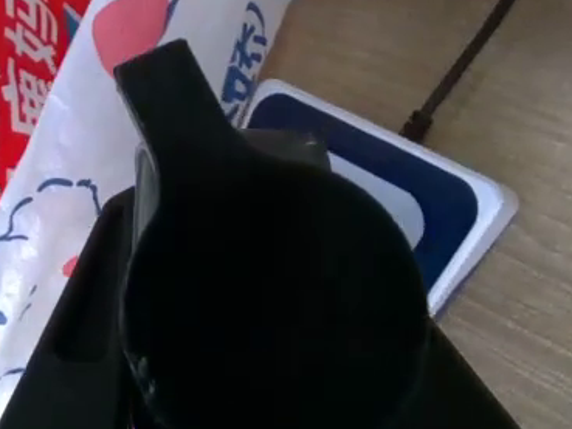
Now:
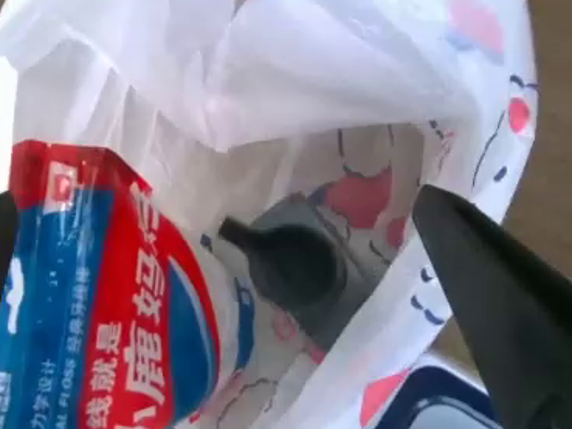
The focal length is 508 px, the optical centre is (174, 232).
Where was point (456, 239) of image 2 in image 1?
on the gripper
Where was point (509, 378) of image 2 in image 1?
on the gripper
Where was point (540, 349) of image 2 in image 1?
on the gripper
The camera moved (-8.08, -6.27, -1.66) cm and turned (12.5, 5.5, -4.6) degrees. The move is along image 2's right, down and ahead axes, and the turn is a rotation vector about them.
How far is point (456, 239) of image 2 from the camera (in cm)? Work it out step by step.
In image 1: it moves with the camera, so can't triangulate
Depth ≈ 10.0 cm
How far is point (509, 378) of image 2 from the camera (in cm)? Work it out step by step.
In image 1: it moves with the camera, so can't triangulate
Depth ≈ 8.7 cm
